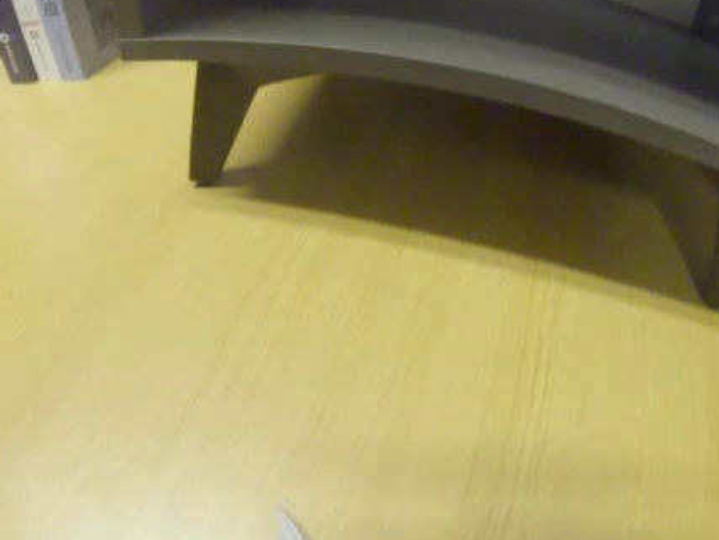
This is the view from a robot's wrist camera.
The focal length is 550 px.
Can you tell me whether the cabinet at (501, 66) or the counter at (161, 305) is closer to the camera?
Answer: The cabinet is in front.
Which is closest to the camera between the spot at (227, 5) and the spot at (17, 363)?
Answer: That's the spot at (17, 363).
please estimate depth for the spot at (312, 251)
Give it in metres.
Answer: Somewhere near 0.285 m.
depth of the spot at (219, 82)
Give it in metres.
Answer: The depth is 0.281 m.
